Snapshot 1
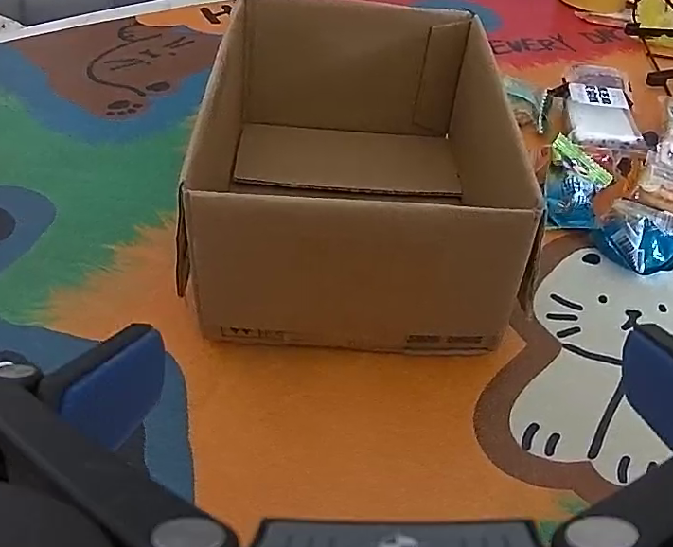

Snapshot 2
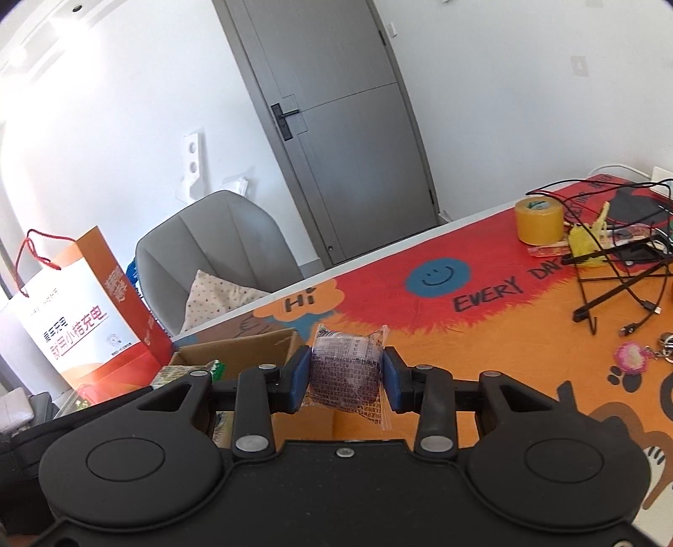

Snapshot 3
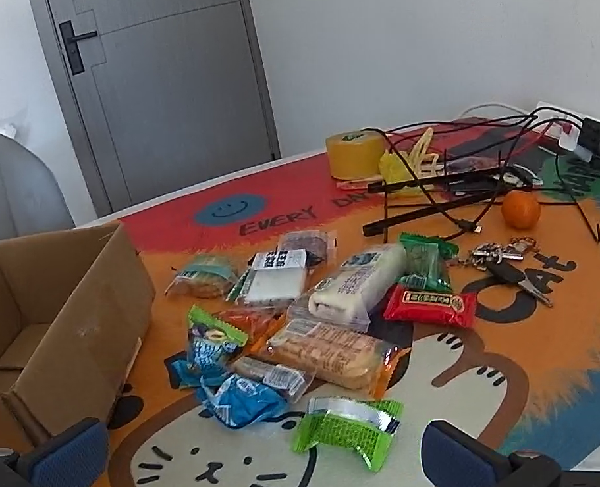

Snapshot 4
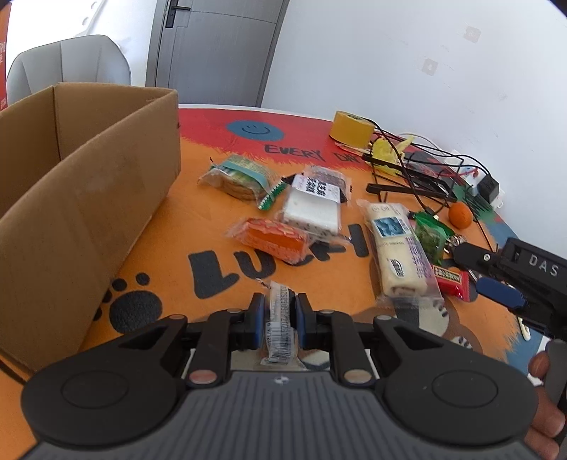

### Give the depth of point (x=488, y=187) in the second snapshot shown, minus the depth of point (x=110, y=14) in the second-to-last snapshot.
-49.6 cm

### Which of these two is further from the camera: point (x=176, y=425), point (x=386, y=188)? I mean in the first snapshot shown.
point (x=386, y=188)

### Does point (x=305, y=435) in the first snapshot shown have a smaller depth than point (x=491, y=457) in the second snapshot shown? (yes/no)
no

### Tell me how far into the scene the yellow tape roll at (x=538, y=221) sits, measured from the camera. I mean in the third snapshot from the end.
37.0 cm

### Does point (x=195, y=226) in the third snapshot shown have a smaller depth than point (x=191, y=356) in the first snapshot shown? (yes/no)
no

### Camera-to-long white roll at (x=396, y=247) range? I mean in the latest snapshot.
21.0 cm

